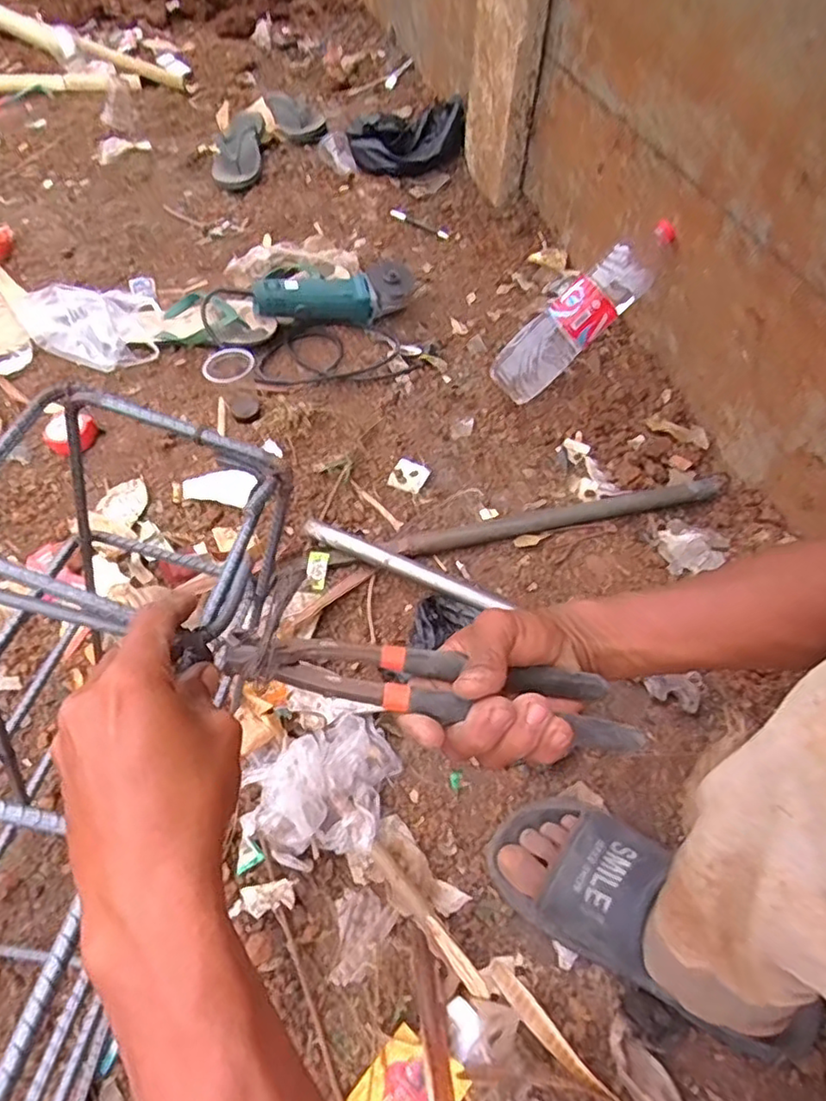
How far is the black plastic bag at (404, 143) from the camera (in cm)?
137.3
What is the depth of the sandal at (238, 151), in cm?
140.4
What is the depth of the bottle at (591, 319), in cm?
93.7
